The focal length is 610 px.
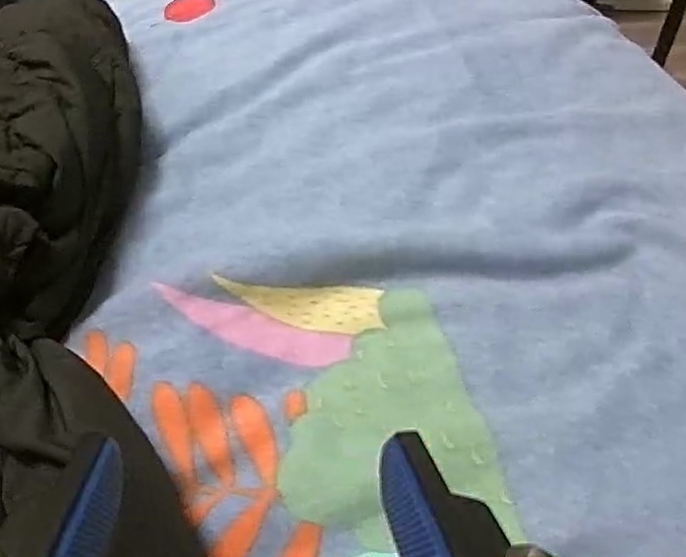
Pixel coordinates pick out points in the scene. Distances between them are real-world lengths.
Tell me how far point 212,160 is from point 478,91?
15.9cm

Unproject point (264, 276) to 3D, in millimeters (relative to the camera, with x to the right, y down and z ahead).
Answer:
(-33, -1, 251)

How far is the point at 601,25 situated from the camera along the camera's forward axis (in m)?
0.408

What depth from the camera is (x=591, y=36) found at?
390mm

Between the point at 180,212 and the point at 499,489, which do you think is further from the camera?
the point at 180,212

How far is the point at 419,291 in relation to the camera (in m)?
0.246

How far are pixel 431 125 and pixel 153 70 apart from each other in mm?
198

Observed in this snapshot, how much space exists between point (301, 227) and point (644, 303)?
0.509ft

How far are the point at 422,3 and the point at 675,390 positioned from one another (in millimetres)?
329

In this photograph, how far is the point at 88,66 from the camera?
0.884 feet

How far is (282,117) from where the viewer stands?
330 mm

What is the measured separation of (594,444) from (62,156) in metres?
0.240

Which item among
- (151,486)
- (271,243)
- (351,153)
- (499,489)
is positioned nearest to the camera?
(151,486)

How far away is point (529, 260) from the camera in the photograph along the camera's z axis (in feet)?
0.824

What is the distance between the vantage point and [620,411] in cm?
20.8

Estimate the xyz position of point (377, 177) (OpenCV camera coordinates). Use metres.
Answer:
(0.017, -0.048, 0.288)

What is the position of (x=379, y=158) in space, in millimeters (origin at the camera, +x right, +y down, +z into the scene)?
(19, -59, 297)

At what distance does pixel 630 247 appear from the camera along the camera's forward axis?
10.10 inches

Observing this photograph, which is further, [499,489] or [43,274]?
[43,274]

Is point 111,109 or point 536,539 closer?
point 536,539

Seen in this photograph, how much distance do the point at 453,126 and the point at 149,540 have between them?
0.251 m

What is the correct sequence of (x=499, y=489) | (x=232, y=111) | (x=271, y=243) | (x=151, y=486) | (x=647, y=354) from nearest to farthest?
(x=151, y=486), (x=499, y=489), (x=647, y=354), (x=271, y=243), (x=232, y=111)

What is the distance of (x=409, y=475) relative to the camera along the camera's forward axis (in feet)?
0.342
